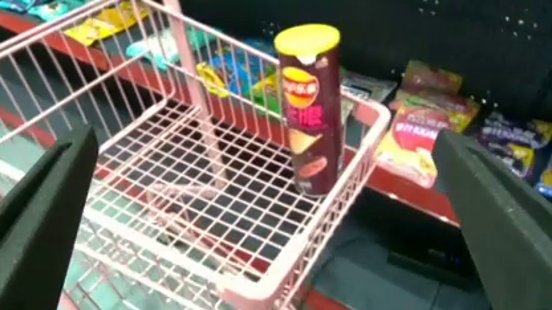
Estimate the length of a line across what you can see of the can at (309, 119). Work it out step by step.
Real size ≈ 21.0 cm
Opposite edges: (306, 24), (313, 195)
Apparent size = sqrt((313 - 306)^2 + (195 - 24)^2) = 171 px
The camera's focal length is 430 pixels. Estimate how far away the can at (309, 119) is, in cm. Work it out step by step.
Depth = focal length * real size / apparent size = 430 * 21.0 / 171 = 52.8 cm
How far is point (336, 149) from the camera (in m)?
0.516
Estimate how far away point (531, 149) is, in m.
0.727
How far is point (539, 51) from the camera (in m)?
0.761
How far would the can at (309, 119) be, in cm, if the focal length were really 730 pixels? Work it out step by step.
Depth = focal length * real size / apparent size = 730 * 21.0 / 171 = 89.6 cm
